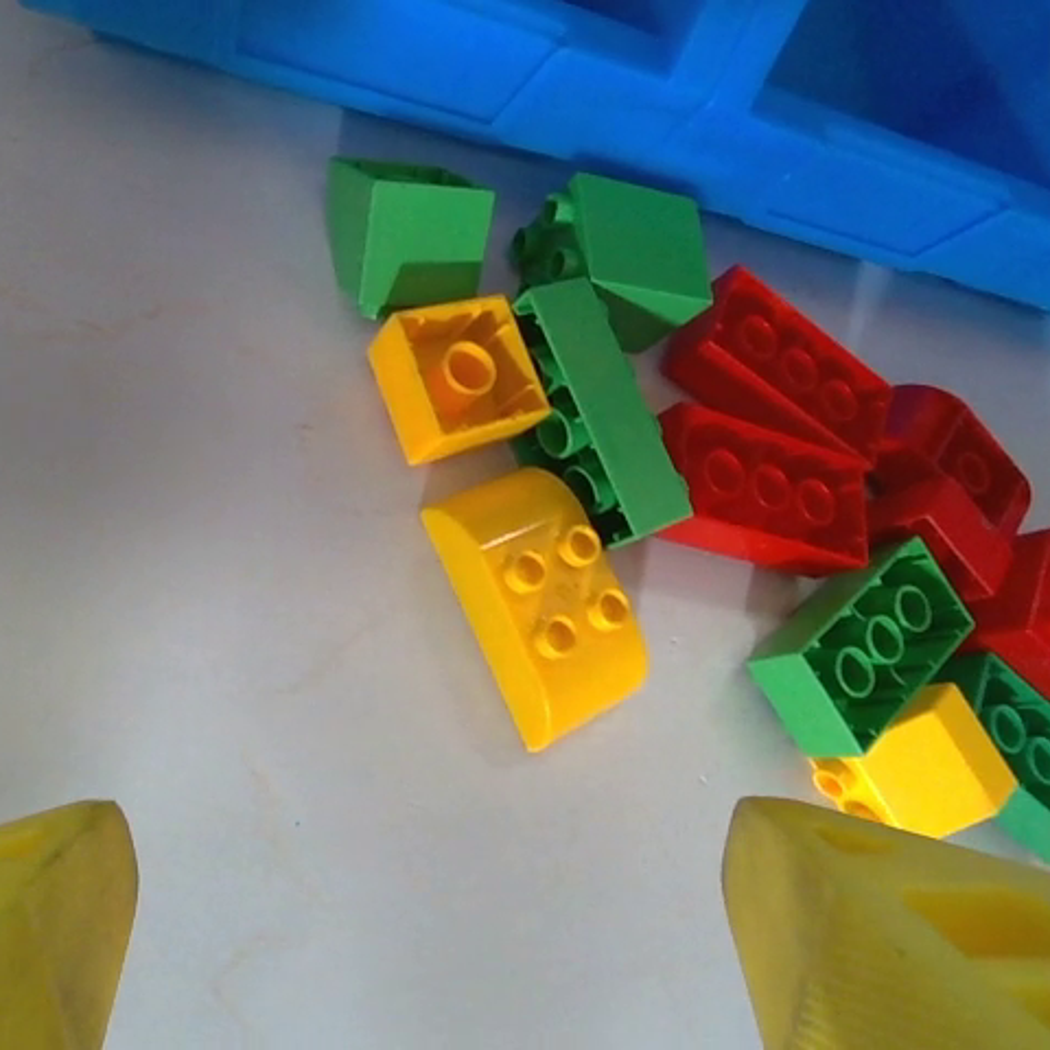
### Jaw opening for the orange hollow brick at (453,372)? Answer in inches.
1.4 inches.

### Tell me which of the orange hollow brick at (453,372) and the long green brick at (882,624) is more distant from the lens.
The long green brick.

### If I drew a straight line from the long green brick at (882,624) to the orange hollow brick at (453,372), how long would it be? Answer in inches.
5.5 inches.

